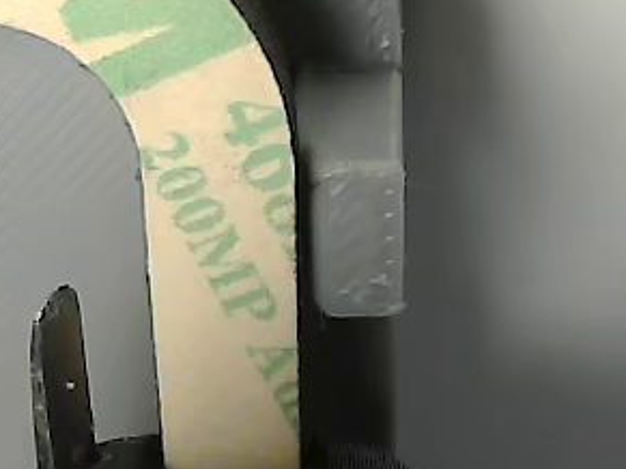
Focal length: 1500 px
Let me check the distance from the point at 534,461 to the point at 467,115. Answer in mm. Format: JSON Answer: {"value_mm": 53}
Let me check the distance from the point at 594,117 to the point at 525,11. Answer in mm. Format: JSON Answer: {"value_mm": 16}
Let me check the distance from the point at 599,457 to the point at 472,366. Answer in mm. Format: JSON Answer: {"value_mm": 24}
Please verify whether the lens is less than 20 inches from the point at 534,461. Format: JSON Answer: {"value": true}
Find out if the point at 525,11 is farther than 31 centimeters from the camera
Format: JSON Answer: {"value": false}
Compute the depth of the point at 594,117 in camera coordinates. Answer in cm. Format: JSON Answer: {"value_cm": 18.1}
